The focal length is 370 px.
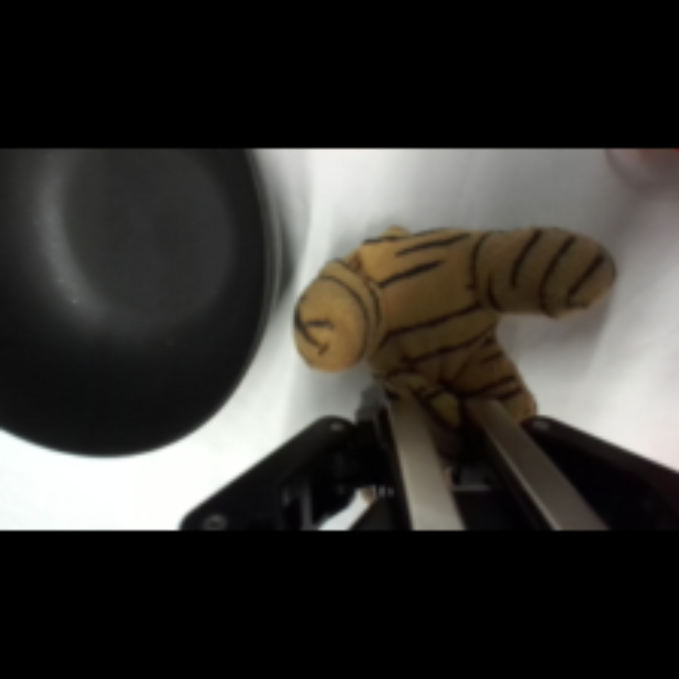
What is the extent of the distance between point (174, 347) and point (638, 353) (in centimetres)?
22.2

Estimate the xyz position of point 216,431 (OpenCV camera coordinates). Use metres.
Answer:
(-0.073, 0.052, 0.216)

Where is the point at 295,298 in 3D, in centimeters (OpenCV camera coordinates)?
(-2.3, -2.3, 18.3)

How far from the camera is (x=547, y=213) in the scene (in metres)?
0.153

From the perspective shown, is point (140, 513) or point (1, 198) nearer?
point (1, 198)

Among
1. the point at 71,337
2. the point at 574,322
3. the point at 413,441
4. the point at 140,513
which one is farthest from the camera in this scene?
the point at 140,513

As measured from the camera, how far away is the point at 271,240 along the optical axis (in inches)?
4.48

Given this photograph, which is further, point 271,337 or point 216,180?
point 271,337

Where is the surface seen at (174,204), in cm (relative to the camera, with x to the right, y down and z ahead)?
(-8.0, -6.7, 17.7)

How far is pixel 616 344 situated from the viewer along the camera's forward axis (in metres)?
0.164

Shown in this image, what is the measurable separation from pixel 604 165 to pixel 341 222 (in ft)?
0.352

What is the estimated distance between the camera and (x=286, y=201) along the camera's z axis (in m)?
0.169

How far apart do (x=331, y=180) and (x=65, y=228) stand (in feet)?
0.456

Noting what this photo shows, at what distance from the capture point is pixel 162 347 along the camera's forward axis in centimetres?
19.5

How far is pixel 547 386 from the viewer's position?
0.175 metres

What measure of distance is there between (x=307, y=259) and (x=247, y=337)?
1.95 inches

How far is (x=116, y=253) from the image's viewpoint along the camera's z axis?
0.618ft

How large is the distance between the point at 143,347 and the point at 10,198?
8.9cm

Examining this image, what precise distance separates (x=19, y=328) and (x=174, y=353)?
7.3 cm

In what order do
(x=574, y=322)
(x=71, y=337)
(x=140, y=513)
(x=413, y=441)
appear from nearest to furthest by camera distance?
(x=413, y=441), (x=574, y=322), (x=71, y=337), (x=140, y=513)

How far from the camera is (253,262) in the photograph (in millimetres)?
171

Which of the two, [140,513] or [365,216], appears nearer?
[365,216]

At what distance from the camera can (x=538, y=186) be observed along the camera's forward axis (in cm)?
15.0
